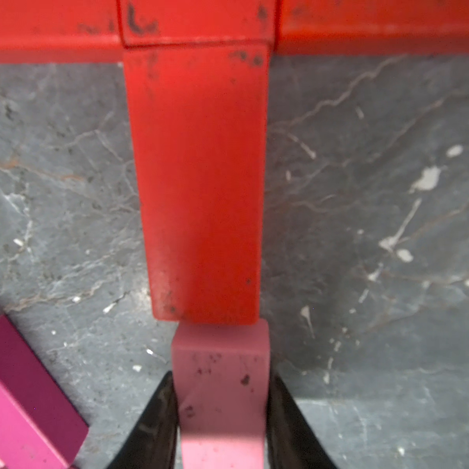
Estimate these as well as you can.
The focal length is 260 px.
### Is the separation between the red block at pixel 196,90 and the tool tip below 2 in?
no

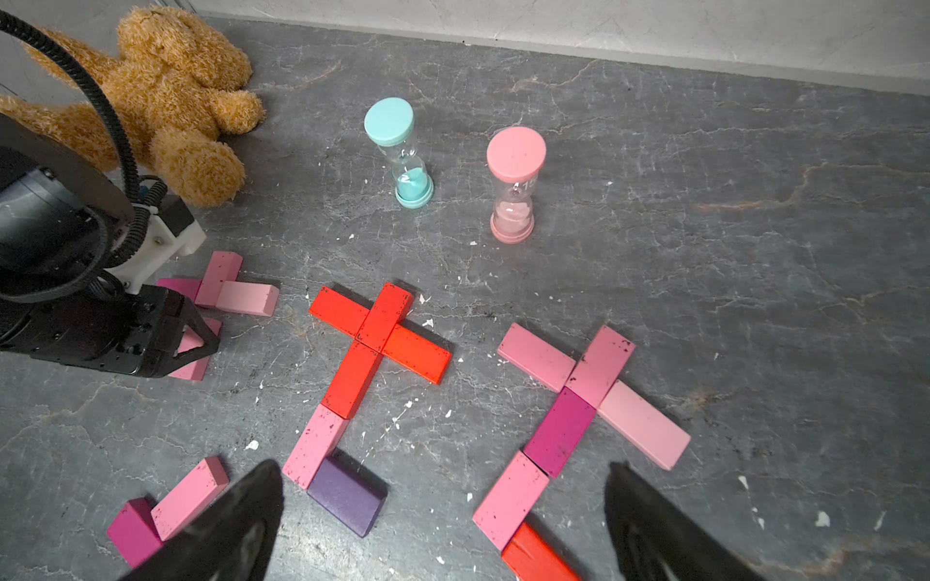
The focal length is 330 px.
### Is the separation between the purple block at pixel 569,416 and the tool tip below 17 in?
yes

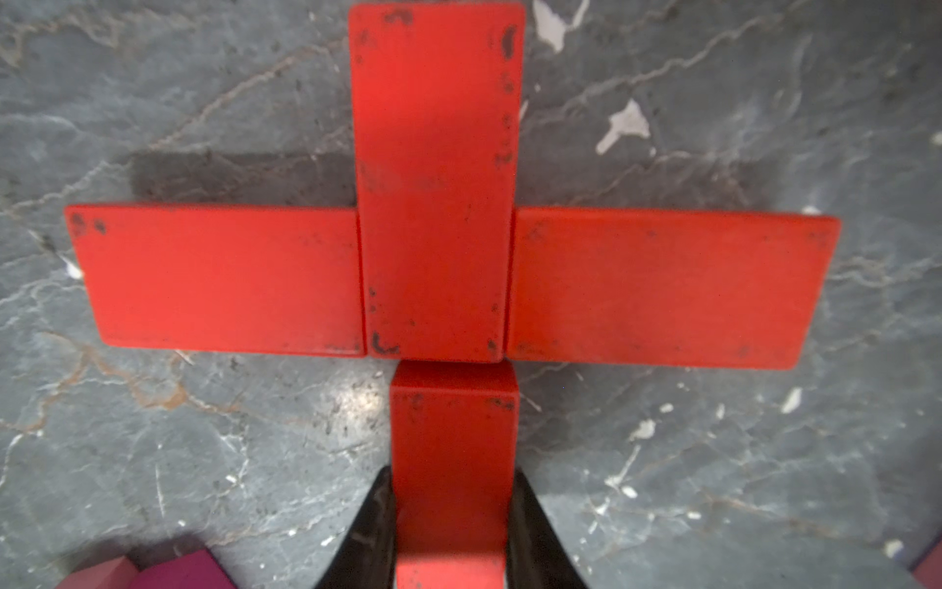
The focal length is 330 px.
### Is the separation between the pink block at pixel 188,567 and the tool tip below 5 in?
yes

